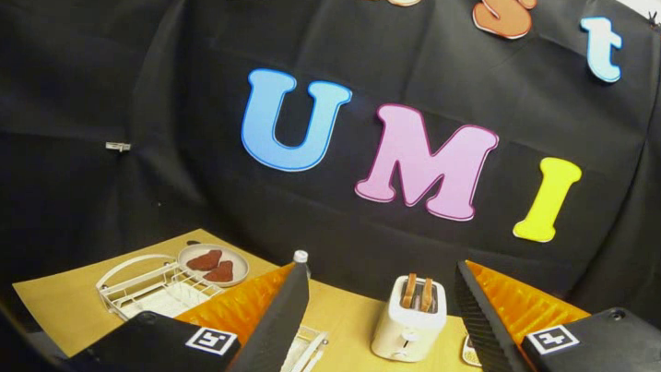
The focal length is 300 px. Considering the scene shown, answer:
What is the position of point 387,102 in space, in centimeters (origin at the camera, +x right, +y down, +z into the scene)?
(14.8, -25.2, 76.2)

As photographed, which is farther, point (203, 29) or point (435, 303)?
point (203, 29)

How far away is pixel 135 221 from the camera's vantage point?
3.180 feet

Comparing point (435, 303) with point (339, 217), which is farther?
point (339, 217)

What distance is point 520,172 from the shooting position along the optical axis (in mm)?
724

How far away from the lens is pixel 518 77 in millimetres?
664

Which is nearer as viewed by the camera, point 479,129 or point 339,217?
point 479,129

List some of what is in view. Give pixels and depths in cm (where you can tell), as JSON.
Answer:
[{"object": "cream toaster", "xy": [409, 320], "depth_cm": 51.0}, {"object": "white bottle cap", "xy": [300, 257]}, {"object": "white wire dish rack", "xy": [144, 285]}]

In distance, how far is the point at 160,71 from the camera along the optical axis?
86.0cm

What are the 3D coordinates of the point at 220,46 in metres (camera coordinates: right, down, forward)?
(-0.372, -0.483, 0.823)

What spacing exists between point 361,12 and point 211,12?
522 mm

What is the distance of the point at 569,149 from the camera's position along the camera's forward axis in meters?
0.670

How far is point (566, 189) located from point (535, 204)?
118 mm

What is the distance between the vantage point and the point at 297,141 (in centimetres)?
84.0

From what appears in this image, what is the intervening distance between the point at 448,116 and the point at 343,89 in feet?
0.978

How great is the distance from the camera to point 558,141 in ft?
2.213

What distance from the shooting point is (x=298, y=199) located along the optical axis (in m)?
0.881

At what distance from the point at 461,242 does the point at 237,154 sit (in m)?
0.728
